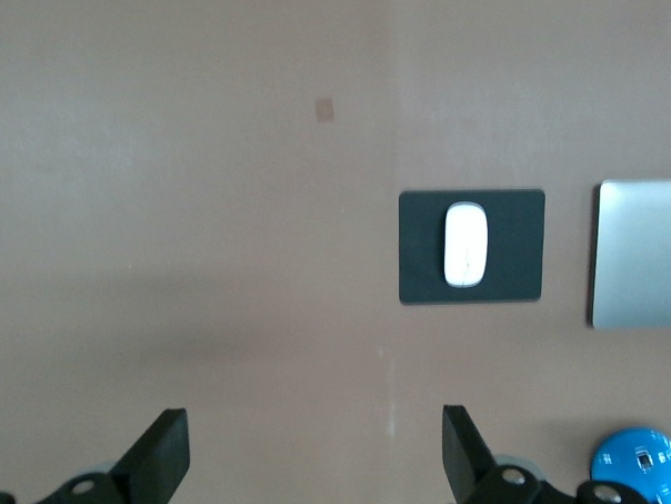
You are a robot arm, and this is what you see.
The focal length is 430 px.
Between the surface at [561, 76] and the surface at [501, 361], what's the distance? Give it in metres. 0.407
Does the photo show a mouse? Yep
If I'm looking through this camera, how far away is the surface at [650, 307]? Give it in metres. 0.615
